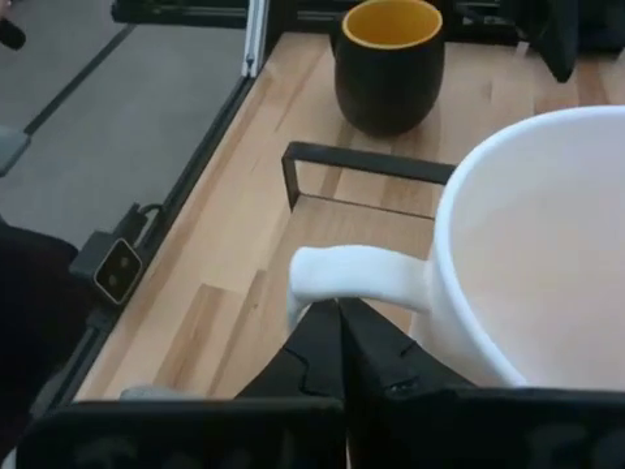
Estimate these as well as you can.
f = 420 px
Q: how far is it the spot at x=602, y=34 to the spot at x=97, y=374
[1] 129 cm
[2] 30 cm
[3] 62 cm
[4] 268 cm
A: 3
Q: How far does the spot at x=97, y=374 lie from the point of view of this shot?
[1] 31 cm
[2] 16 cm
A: 1
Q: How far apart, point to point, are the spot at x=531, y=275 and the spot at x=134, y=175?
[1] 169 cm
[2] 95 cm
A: 1
